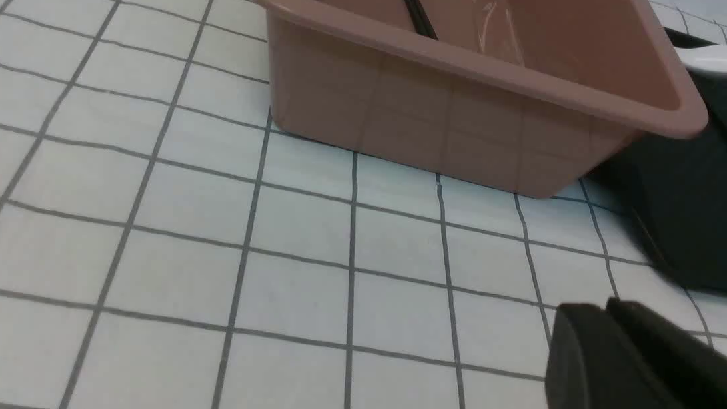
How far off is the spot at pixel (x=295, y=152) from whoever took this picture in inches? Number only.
12.2

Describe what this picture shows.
A brownish-pink open container sits on a white surface with a dark grid, with a black object beside it on the right and part of a dark gripper at the lower right.

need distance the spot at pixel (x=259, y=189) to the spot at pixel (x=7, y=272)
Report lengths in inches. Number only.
4.2

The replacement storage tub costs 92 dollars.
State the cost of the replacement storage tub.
92 dollars

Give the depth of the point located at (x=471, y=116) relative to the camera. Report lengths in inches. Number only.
11.2

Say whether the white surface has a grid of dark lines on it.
Yes, it does.

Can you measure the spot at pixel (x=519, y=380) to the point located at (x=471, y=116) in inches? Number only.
4.8

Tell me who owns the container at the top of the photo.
Can't tell from the photo.

